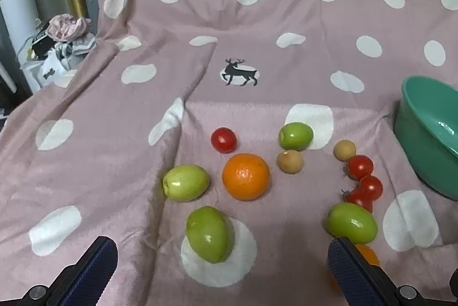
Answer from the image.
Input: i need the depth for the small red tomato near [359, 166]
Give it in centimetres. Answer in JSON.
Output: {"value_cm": 25.3}
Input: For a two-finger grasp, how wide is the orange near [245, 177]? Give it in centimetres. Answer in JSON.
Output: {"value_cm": 4.6}
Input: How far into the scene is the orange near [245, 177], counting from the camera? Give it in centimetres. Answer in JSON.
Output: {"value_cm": 23.2}
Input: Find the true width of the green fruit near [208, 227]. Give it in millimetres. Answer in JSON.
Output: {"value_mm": 39}
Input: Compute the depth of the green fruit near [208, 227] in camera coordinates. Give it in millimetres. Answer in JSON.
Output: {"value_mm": 202}
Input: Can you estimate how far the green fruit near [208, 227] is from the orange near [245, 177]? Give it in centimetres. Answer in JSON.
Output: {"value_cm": 5.9}
